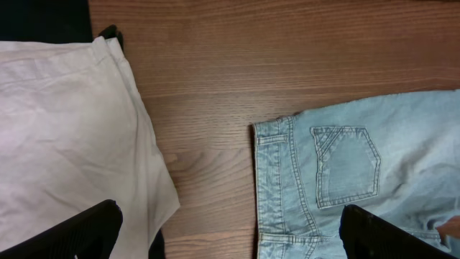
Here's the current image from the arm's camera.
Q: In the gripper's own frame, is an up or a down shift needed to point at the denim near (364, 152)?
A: Down
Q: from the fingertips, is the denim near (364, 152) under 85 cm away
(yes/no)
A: Yes
